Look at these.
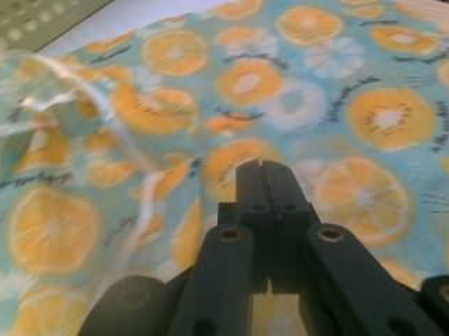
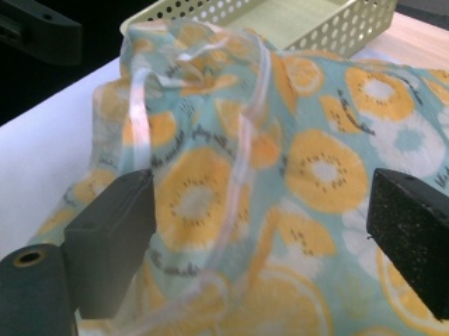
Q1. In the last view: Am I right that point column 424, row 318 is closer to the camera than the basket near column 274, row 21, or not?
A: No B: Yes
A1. B

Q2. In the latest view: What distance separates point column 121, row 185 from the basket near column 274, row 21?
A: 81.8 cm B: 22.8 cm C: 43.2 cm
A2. C

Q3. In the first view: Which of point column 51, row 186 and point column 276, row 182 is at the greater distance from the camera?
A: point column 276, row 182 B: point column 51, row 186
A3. B

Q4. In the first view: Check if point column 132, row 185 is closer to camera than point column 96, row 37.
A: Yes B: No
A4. A

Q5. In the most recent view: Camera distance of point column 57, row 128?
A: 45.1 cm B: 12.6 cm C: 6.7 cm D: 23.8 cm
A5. A

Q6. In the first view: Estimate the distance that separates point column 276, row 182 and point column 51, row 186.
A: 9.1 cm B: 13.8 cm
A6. B

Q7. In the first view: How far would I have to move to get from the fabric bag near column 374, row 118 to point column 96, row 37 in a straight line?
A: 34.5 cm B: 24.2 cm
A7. B

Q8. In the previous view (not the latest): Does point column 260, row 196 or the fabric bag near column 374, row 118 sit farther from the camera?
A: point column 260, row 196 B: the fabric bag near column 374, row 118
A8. B

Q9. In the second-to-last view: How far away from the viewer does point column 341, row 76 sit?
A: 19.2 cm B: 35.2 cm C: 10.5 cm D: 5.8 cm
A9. A

